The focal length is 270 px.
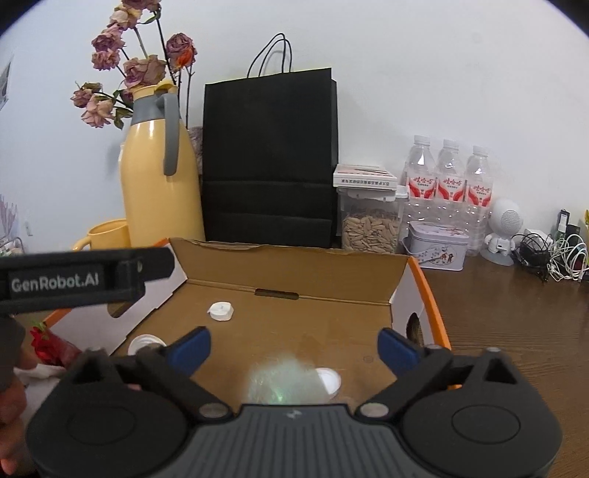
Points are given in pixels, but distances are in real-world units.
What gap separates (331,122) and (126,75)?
37.6 cm

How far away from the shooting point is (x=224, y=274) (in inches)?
14.25

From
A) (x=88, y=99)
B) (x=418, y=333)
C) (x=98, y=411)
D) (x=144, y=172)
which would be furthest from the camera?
(x=88, y=99)

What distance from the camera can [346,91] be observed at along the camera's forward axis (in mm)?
458

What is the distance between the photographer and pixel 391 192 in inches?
15.24

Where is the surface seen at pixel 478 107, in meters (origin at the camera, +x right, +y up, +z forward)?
(0.370, 0.319, 0.393)

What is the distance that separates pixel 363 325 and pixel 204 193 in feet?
1.273

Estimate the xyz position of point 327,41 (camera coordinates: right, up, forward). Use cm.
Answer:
(6.5, 45.4, 41.6)

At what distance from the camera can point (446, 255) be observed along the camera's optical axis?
1.353 ft

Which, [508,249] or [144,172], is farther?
[508,249]

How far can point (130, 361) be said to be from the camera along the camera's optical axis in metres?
0.077

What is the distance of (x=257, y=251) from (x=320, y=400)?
0.642 ft

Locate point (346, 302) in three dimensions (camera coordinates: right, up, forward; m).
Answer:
(0.064, -0.046, 0.335)

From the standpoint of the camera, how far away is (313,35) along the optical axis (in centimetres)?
41.4

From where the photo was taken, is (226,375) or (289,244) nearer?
(226,375)

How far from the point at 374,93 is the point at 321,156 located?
0.655 feet

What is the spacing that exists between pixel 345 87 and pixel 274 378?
0.519 m

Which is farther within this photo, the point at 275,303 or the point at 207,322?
the point at 275,303

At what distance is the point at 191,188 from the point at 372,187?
282 mm

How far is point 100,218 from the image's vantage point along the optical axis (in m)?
0.748

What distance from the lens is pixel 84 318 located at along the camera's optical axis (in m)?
0.209

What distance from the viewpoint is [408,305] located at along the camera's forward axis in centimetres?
26.1

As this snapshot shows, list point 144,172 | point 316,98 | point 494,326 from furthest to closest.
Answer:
point 316,98 → point 144,172 → point 494,326
